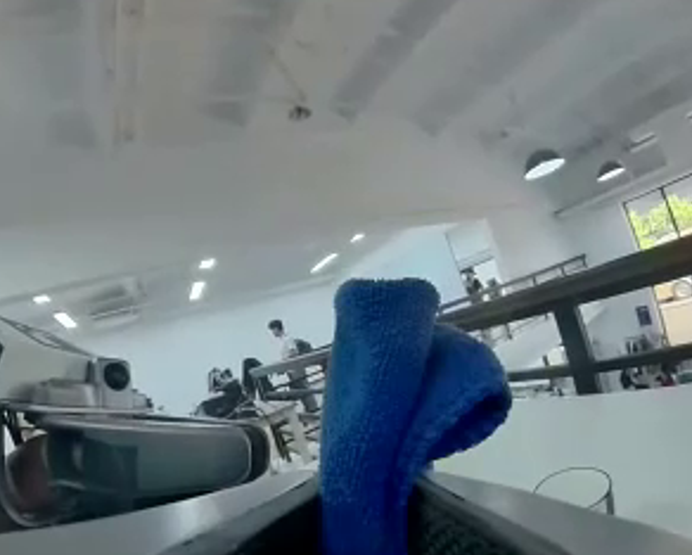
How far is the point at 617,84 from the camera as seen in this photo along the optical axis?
14.138 feet

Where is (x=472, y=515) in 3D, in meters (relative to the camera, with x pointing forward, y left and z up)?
(0.074, -0.031, -0.058)

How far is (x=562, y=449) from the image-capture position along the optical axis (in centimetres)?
54.9

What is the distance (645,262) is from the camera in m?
0.652

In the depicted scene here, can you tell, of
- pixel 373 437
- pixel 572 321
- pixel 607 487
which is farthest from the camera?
pixel 572 321

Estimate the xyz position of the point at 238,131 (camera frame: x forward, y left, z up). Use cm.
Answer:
(392.1, 124.1, 167.3)

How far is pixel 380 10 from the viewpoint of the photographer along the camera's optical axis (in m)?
3.129

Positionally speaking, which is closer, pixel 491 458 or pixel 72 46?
pixel 491 458

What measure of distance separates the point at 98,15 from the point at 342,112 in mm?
3070

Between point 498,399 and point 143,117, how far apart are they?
4.027 metres

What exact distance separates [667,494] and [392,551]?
1.616 ft

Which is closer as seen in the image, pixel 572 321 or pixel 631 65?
pixel 572 321

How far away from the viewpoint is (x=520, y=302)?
94.5 centimetres

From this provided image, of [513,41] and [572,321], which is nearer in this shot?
[572,321]

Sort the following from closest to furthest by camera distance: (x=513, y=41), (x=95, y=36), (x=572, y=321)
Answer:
(x=572, y=321) → (x=95, y=36) → (x=513, y=41)

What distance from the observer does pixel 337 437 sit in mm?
93

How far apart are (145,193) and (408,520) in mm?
4110

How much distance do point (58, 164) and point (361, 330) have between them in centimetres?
425.3

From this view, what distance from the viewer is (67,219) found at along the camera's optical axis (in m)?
3.104

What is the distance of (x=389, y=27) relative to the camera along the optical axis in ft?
11.164

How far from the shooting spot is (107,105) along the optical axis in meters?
2.771

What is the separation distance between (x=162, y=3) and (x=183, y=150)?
162.6cm

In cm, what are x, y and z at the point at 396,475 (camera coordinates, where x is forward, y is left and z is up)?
(8.8, -1.3, -5.4)
